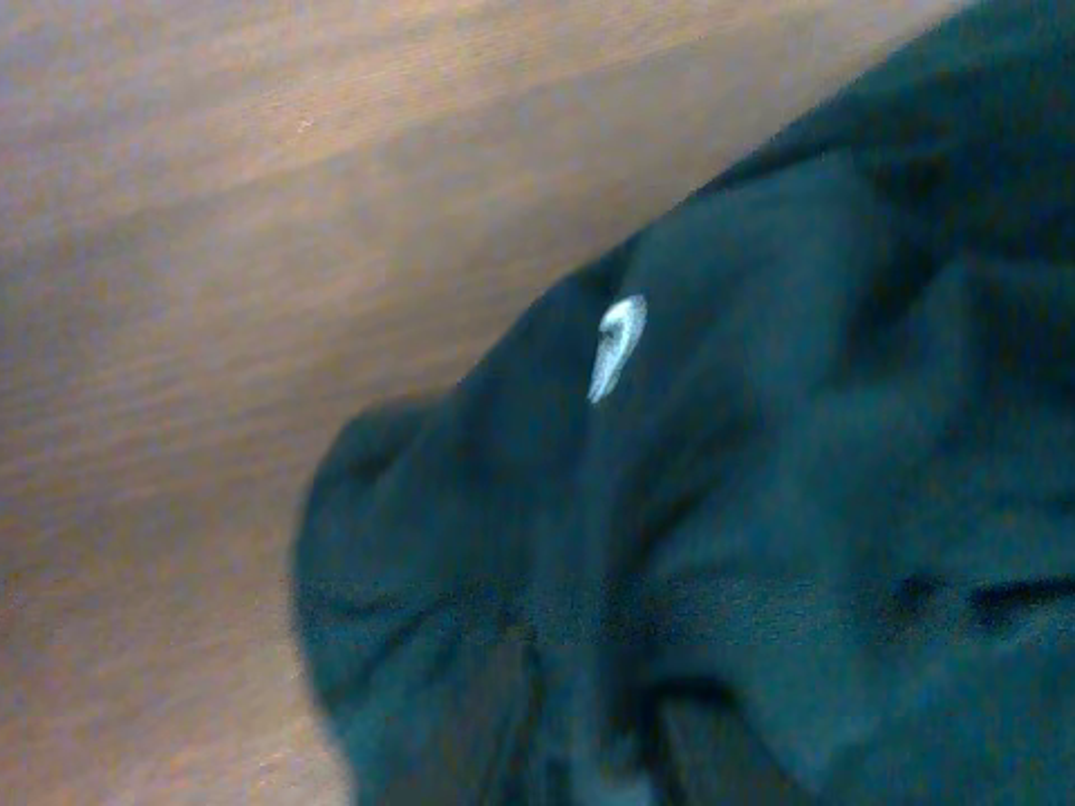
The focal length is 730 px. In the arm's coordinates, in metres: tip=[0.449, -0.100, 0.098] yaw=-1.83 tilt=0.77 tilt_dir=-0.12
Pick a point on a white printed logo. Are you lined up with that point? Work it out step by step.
White printed logo: pixel (623, 325)
Going straight down, the gripper lands at: (645, 648)
Offset right in the picture ≈ -0.005 m
Offset up in the picture ≈ 0.087 m
Picture right, in the arm's axes = (cos(yaw), sin(yaw)) = (cos(-1.83), sin(-1.83)) = (-0.256, -0.967)
Picture up, in the arm's axes = (-sin(yaw), cos(yaw)) = (0.967, -0.256)
Move = offset right × picture right + offset up × picture up = -0.005 × (-0.256, -0.967) + 0.087 × (0.967, -0.256) = (0.085, -0.017) m
Target = tip + move = (0.449, -0.100) + (0.085, -0.017) = (0.534, -0.117) m
Length of the move = √(0.085² + (-0.017)²) = 0.087 m
Lined up (within 0.02 m)? 0.087 ≥ 0.02, so no
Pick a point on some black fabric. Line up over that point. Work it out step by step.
Black fabric: pixel (917, 522)
Going straight down, the gripper lands at: (645, 648)
Offset right in the picture ≈ 0.070 m
Offset up in the picture ≈ 0.031 m
Picture right, in the arm's axes = (cos(yaw), sin(yaw)) = (cos(-1.83), sin(-1.83)) = (-0.256, -0.967)
Picture up, in the arm's axes = (-sin(yaw), cos(yaw)) = (0.967, -0.256)
Move = offset right × picture right + offset up × picture up = 0.070 × (-0.256, -0.967) + 0.031 × (0.967, -0.256) = (0.012, -0.076) m
Target = tip + move = (0.449, -0.100) + (0.012, -0.076) = (0.461, -0.176) m
Length of the move = √(0.012² + (-0.076)²) = 0.077 m
Lined up before the move (within 0.02 m)? 0.077 ≥ 0.02, so no
